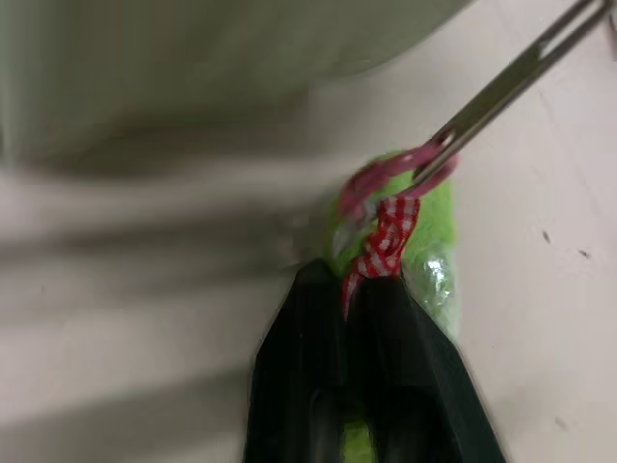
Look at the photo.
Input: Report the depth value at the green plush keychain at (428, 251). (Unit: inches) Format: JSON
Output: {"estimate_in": 4.0}
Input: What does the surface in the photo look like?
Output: It is a pale, whitish surface with a few small dark specks on it.
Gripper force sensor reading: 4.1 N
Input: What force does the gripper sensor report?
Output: The gripper force sensor reports 4.1 N.
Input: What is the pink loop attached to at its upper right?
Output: The pink loop is hooked onto a shiny metal piece.
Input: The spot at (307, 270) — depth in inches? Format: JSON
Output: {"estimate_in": 3.3}
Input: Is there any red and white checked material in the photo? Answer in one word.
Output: Yes
